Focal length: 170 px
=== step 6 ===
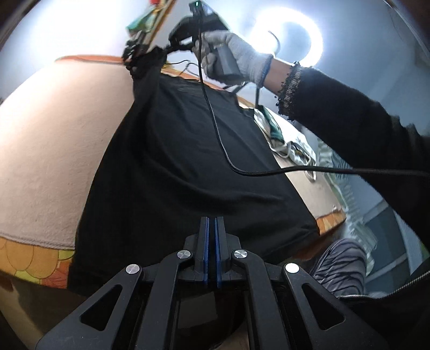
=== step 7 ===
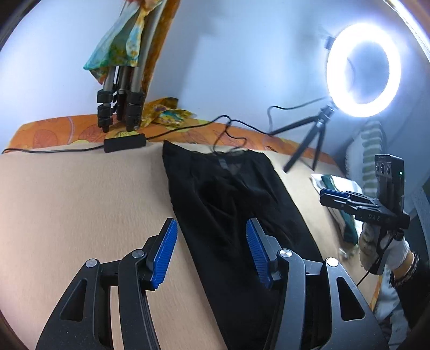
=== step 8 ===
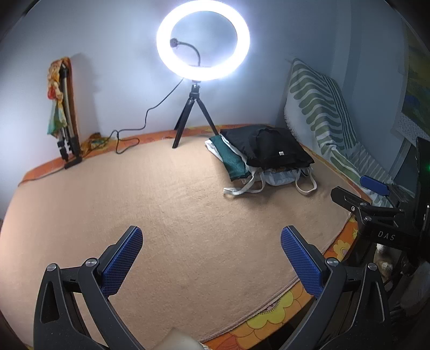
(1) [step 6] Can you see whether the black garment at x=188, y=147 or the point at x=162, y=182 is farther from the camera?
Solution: For the black garment at x=188, y=147 versus the point at x=162, y=182, the deeper object is the black garment at x=188, y=147.
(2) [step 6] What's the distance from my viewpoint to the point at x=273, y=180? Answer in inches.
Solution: The distance from the camera to the point at x=273, y=180 comes out to 12.8 inches.
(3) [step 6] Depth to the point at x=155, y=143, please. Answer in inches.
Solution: The point at x=155, y=143 appears at a camera distance of 8.5 inches.
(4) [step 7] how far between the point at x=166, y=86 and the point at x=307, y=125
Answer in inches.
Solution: The straight-line distance between the point at x=166, y=86 and the point at x=307, y=125 is 19.2 inches.
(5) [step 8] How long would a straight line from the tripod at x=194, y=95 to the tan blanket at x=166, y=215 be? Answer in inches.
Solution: Going straight from the tripod at x=194, y=95 to the tan blanket at x=166, y=215 covers 14.4 inches.
